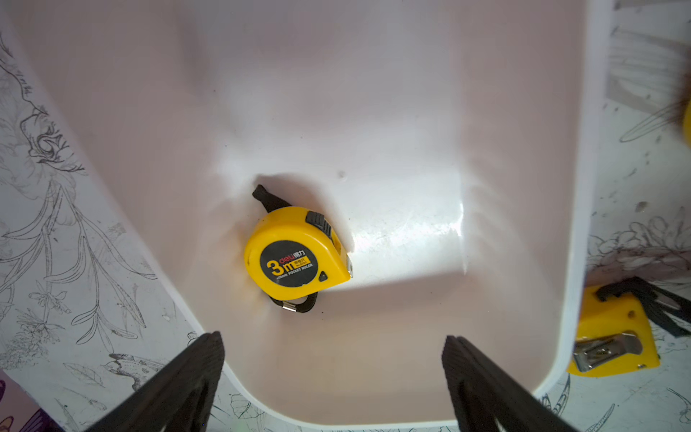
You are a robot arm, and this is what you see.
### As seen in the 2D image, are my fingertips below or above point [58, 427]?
The fingertips appear above point [58, 427] in the 2D image.

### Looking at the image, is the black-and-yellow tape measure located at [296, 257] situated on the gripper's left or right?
That's left.

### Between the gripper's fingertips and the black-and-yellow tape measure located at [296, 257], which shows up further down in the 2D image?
In the 2D image, the gripper's fingertips appear further down.

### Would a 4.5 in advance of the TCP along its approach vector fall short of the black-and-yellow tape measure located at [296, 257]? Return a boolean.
False

